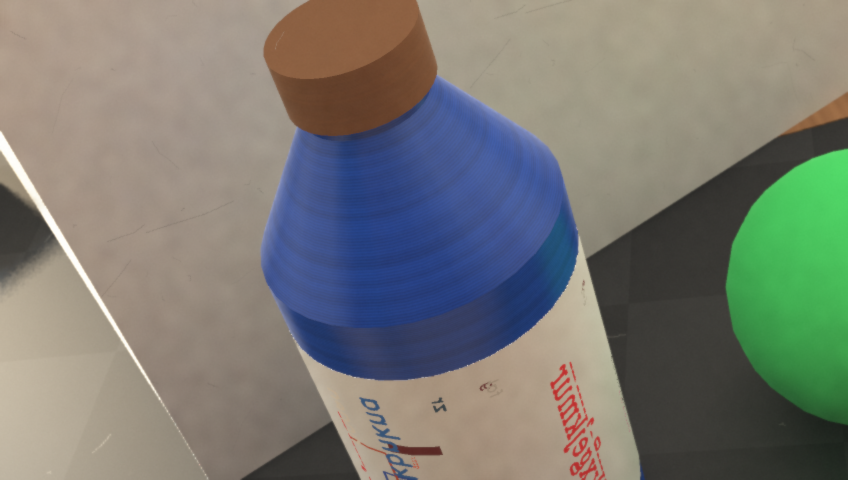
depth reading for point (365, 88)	243 mm
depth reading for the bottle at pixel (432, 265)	255 mm
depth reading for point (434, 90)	259 mm
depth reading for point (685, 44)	390 mm
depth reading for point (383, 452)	288 mm
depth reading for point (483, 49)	355 mm
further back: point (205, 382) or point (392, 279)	Point (205, 382)
